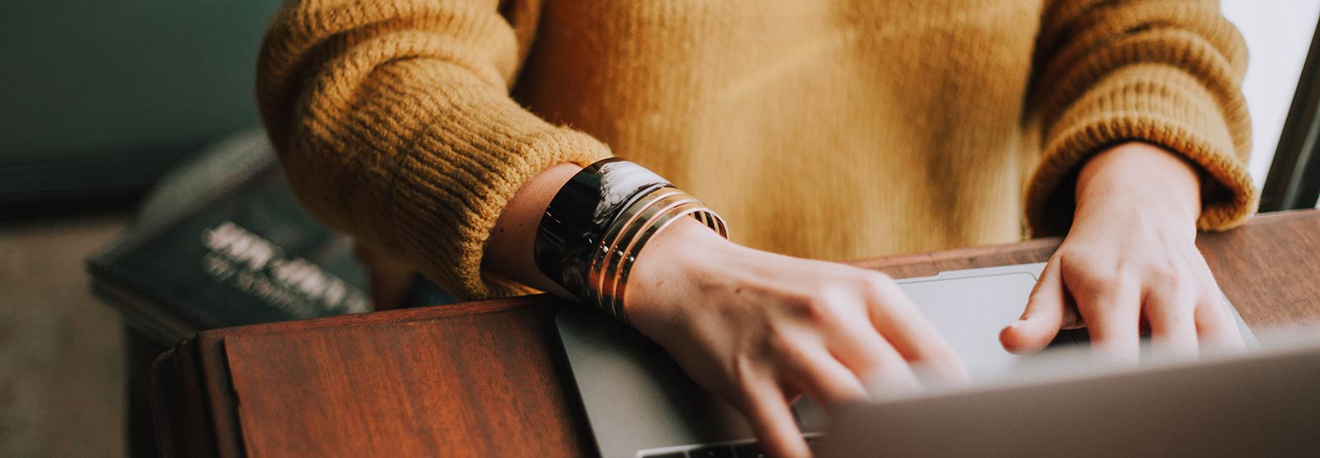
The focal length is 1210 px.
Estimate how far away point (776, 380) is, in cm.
42.5
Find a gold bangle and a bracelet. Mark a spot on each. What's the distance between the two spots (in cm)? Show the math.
Gold bangle: at (637, 239), depth ≈ 46.6 cm
Bracelet: at (609, 229), depth ≈ 46.5 cm
Offset in the image plane ≈ 1.1 cm
Depth offset = 46.6 − 46.5 = 0.1 cm
Distance = √(offset in the image plane² + depth offset²) = √(1.1² + 0.1²) = 1.1 cm
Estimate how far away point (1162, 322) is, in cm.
46.9
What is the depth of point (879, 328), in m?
0.437
